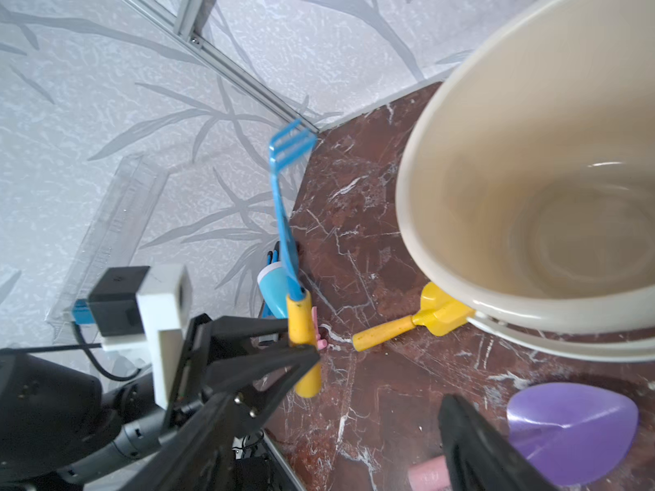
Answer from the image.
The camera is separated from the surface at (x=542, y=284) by 0.285 m.
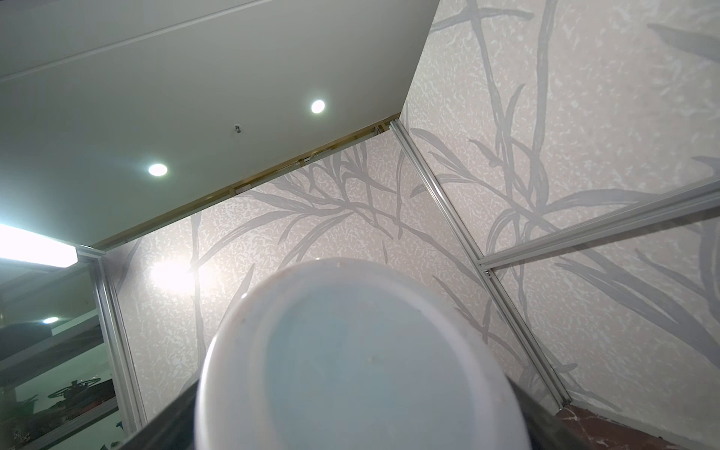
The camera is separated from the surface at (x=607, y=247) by 0.469 m.
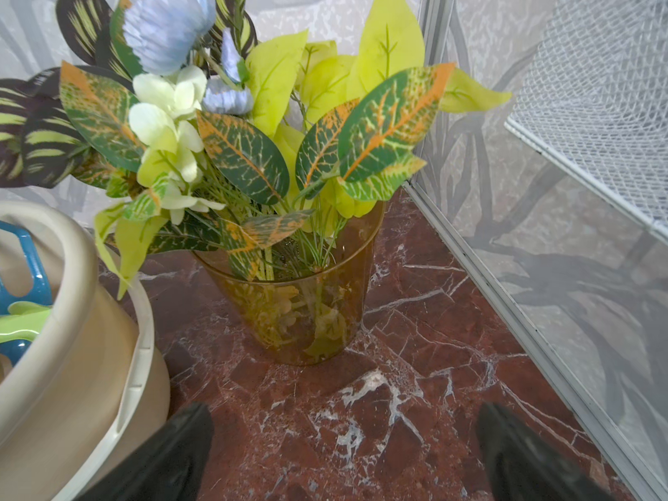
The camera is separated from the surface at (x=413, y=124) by 0.116 m.
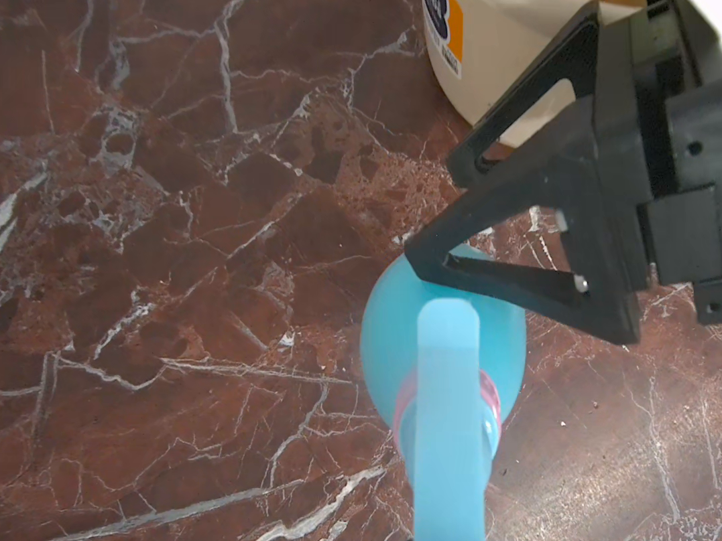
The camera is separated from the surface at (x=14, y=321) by 0.380 m.
